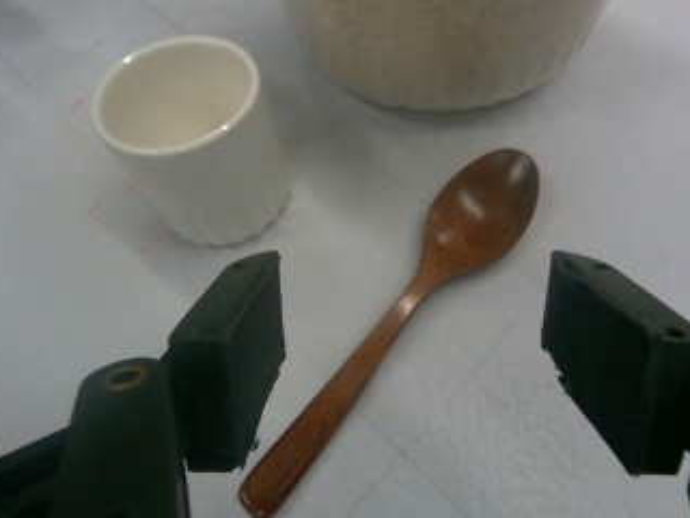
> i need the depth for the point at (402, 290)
0.205 m
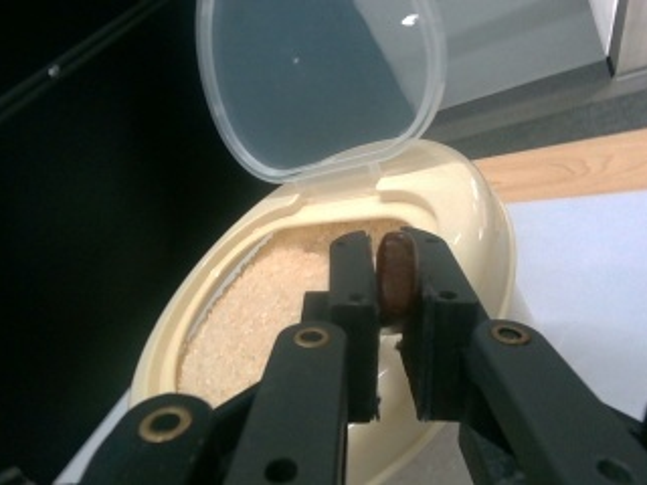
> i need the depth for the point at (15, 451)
0.984 m
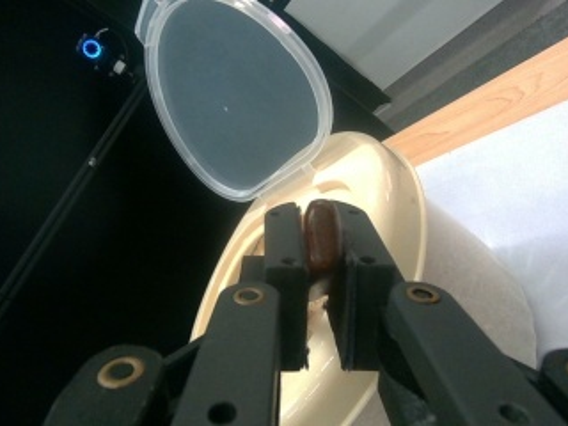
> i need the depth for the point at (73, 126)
1.188 m
